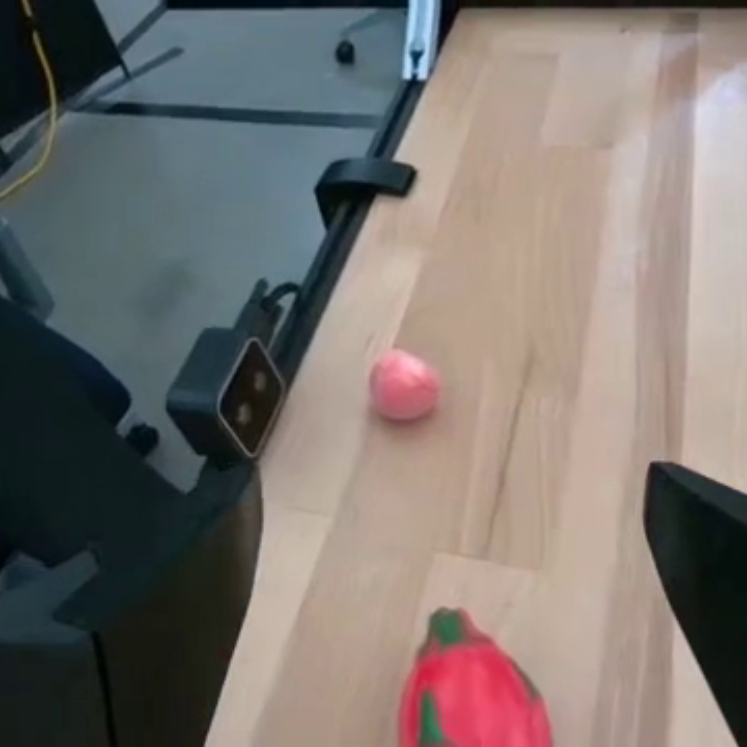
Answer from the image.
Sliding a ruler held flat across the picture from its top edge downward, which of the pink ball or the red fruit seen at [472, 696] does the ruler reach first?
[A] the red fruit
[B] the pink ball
B
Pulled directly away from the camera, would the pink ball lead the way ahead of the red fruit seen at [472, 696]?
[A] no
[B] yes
B
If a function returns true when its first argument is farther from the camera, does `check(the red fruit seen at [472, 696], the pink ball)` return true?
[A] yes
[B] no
B
